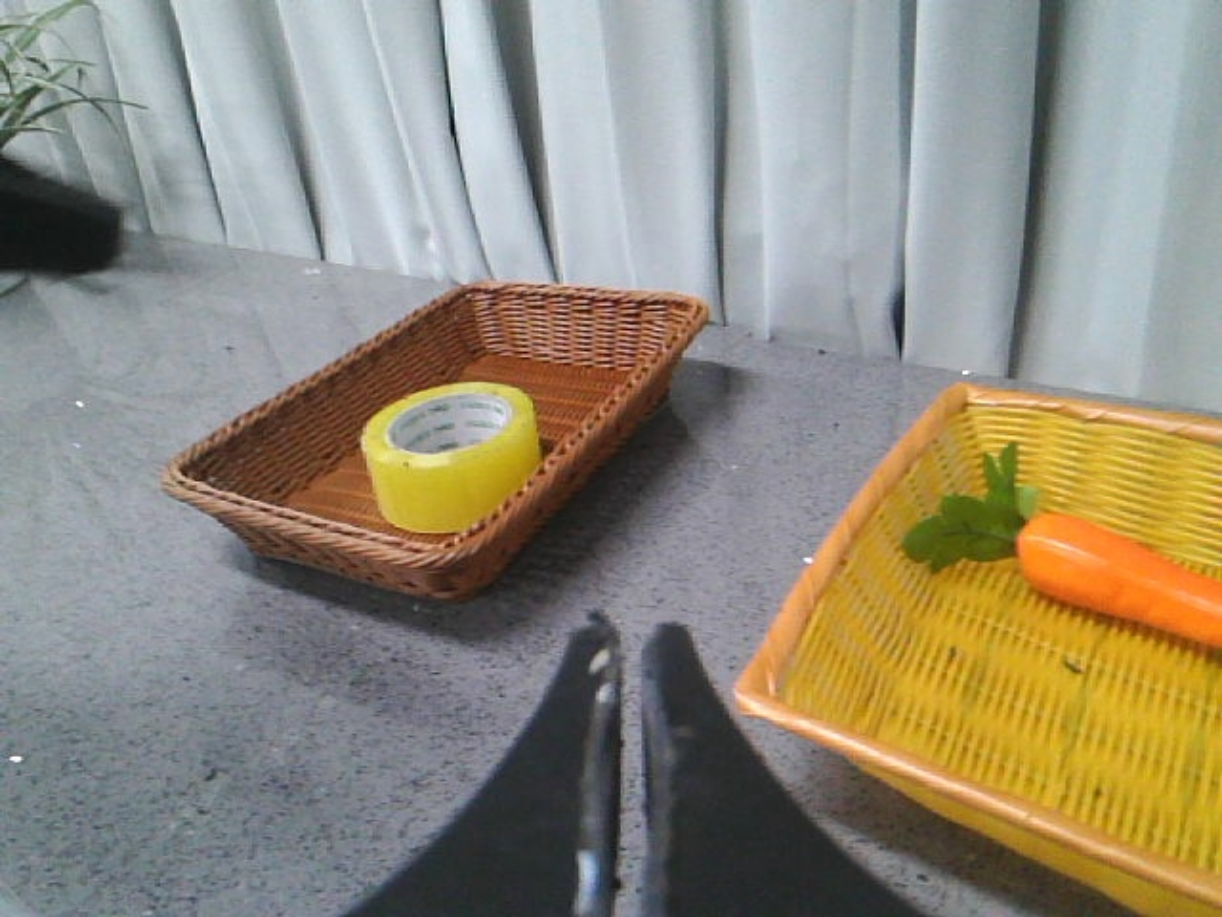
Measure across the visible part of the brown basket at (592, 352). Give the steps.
True span ≈ 35.1 cm
Opposite edges: (269, 556), (699, 300)
Span in the image = √((699 − 269)² + (556 − 300)²) = 500 px
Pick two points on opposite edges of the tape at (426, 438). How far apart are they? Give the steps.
True span ≈ 10.4 cm
Opposite edges: (370, 476), (536, 439)
Span in the image = √((536 − 370)² + (476 − 439)²) = 170 px
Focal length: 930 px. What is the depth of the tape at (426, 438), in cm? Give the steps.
Distance = focal length × true span / span in the image = 930 × 10.4 / 170 = 56.9 cm
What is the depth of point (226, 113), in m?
1.06
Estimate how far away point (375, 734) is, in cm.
46.1
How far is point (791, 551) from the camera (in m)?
0.55
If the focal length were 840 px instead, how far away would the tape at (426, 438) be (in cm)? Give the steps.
Distance = focal length × true span / span in the image = 840 × 10.4 / 170 = 51.4 cm
